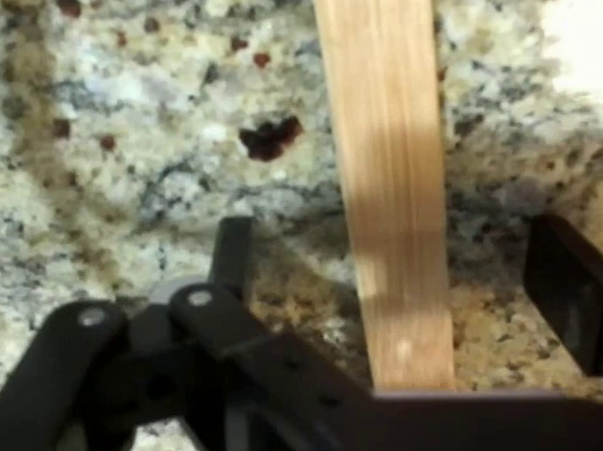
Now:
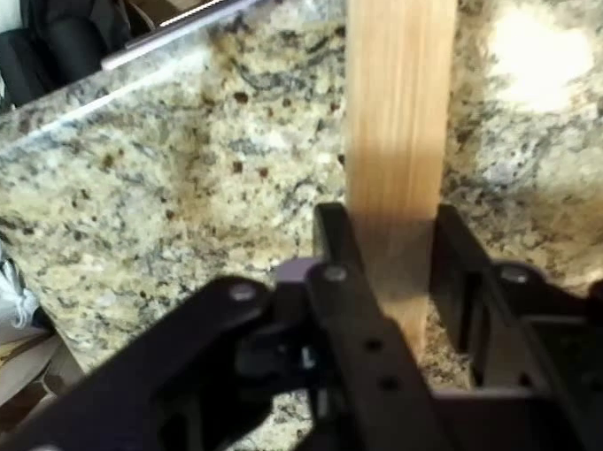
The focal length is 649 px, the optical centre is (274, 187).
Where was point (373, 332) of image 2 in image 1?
on the gripper
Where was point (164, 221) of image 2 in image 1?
out of view
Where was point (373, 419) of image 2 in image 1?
on the gripper
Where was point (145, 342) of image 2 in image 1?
on the gripper
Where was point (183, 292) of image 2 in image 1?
out of view
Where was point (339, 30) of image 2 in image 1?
out of view
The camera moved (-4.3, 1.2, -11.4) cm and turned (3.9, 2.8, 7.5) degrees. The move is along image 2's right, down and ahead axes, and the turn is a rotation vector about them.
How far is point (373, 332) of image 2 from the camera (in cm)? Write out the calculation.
Same point in image 1: it moves with the camera, so can't triangulate
Estimated depth: about 10.2 cm
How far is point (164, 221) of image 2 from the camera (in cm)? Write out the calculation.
Same point in image 1: out of view, so can't triangulate
Estimated depth: about 26.7 cm
